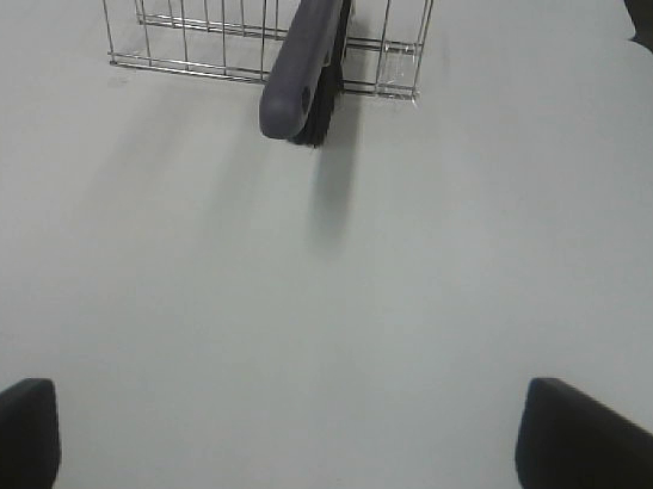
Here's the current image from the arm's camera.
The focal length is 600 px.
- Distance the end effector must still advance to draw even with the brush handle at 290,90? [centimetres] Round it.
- About 26cm.
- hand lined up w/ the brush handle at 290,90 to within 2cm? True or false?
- False.
